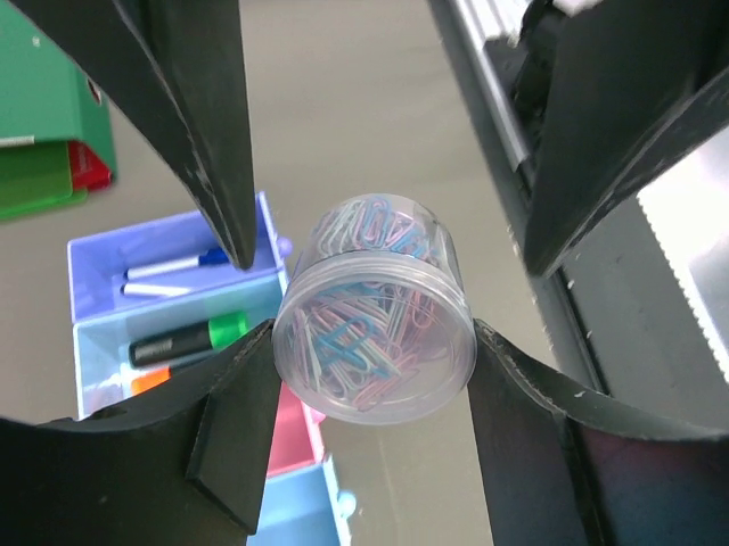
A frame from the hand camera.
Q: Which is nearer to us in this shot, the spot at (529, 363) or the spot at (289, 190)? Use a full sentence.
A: Comparing how far the spot at (529, 363) and the spot at (289, 190) are from the camera, the nearer is the spot at (529, 363).
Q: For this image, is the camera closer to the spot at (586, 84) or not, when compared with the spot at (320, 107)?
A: yes
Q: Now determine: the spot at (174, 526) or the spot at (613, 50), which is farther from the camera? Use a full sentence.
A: Of the spot at (174, 526) and the spot at (613, 50), the one with the larger depth is the spot at (613, 50).
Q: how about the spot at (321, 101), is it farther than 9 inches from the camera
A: yes
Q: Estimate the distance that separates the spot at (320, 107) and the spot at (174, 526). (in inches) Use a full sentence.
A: Measured point to point, the spot at (320, 107) and the spot at (174, 526) are 19.6 inches apart.
